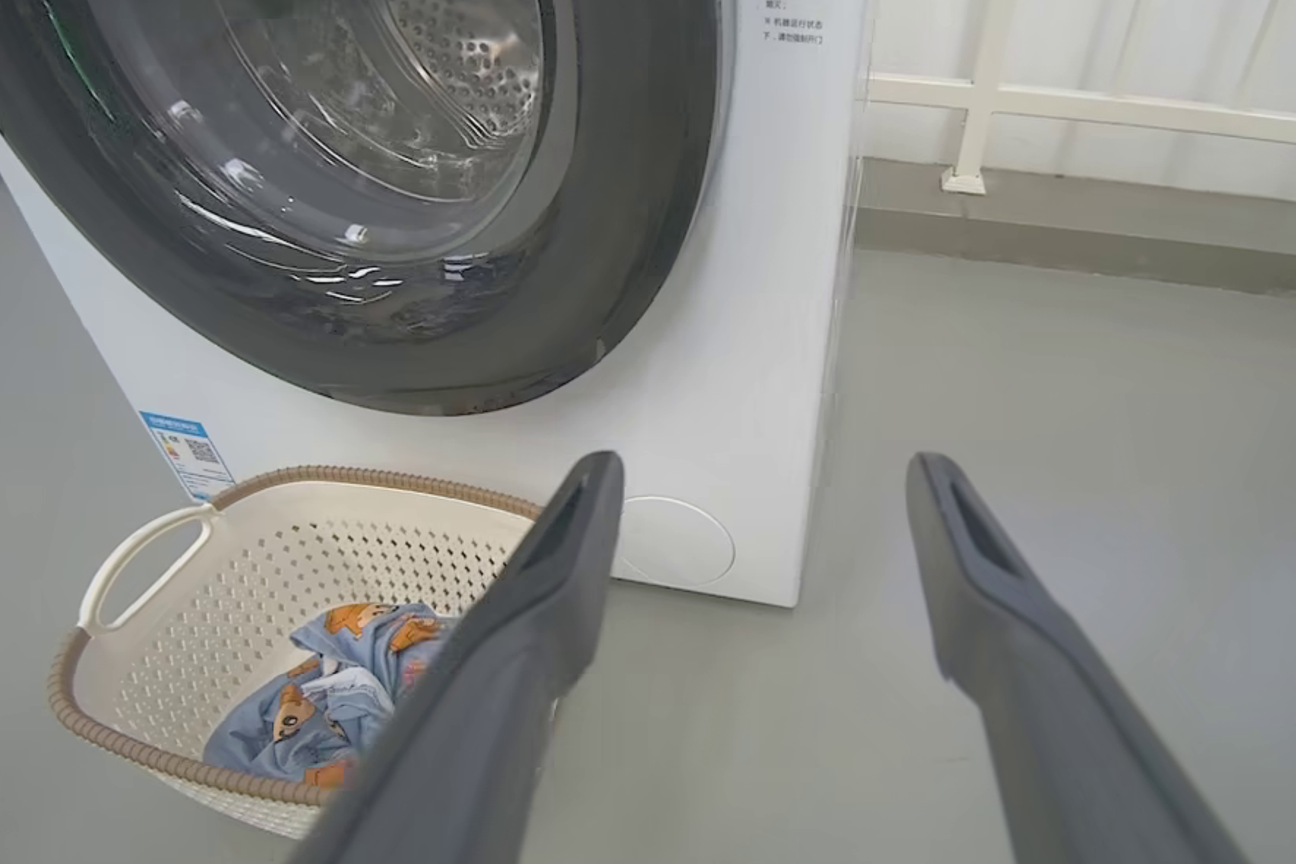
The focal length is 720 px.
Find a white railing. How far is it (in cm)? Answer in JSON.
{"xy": [1268, 124], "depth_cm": 102.4}
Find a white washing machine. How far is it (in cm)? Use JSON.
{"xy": [773, 316], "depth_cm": 41.0}
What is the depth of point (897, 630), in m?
0.572
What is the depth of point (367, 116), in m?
0.443
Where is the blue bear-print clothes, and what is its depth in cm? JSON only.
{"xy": [334, 695], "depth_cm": 42.4}
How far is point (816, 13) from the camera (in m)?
0.319
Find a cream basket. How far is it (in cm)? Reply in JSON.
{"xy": [246, 591], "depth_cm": 51.8}
